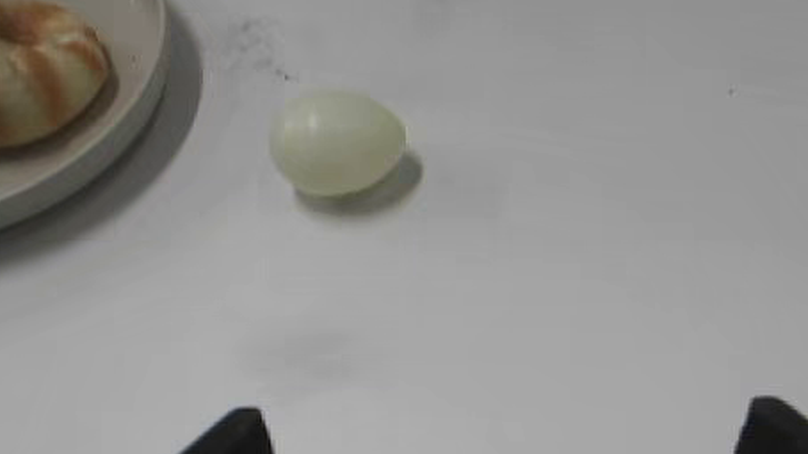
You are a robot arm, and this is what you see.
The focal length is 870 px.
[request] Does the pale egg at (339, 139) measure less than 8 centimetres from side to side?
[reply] yes
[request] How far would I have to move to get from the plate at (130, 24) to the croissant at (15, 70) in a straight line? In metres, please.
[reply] 0.082 metres
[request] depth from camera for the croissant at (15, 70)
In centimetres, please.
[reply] 39.5 centimetres
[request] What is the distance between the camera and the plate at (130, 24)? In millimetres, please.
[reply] 462 millimetres
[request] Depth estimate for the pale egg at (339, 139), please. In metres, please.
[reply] 0.378 metres
